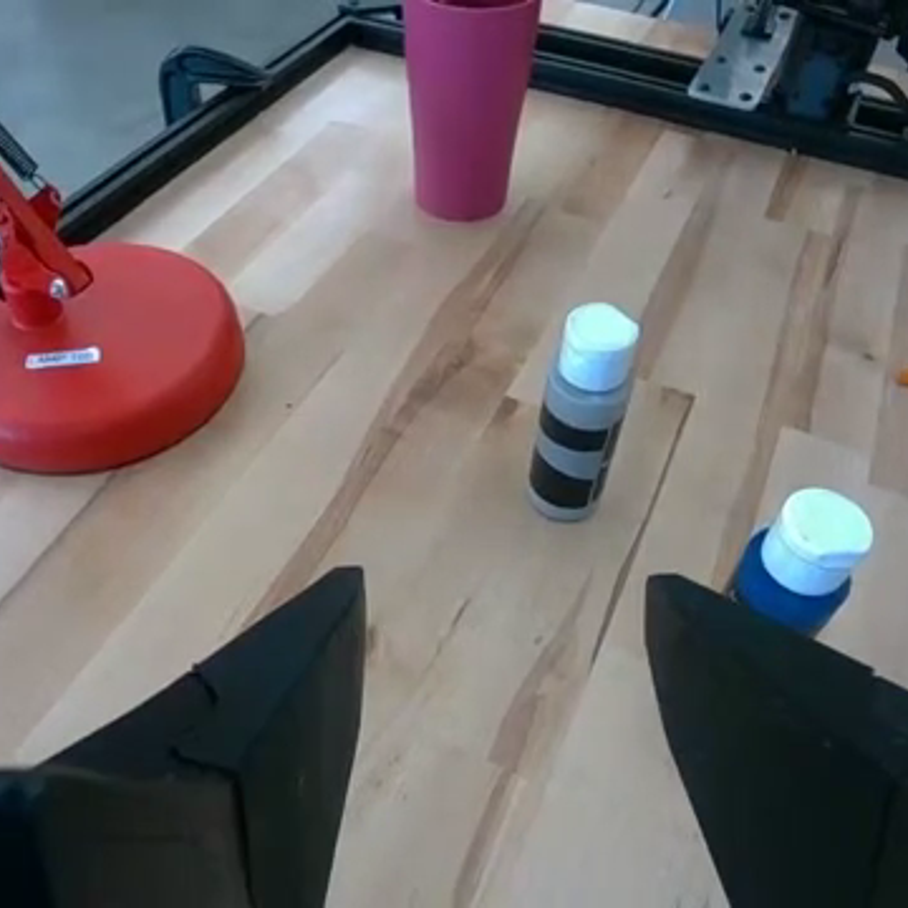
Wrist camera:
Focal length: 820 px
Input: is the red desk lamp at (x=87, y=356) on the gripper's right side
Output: No.
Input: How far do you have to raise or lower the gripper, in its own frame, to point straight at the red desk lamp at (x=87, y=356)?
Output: Move the gripper 2.9 centimeters down.
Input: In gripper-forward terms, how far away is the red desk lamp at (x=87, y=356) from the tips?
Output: Looks like 28.0 centimeters.
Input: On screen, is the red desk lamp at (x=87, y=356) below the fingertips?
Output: No.
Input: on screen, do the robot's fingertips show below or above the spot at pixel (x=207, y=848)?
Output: In the image, the robot's fingertips are above the spot at pixel (x=207, y=848).
